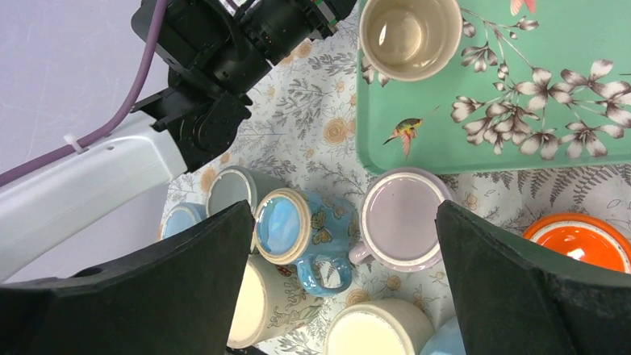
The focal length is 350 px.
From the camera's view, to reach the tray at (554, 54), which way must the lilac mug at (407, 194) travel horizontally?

right

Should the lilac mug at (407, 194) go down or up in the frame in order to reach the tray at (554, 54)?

up

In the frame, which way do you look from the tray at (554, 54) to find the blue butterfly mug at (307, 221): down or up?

down

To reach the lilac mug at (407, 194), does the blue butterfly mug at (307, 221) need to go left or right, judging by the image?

right

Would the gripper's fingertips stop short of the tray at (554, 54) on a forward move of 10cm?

yes

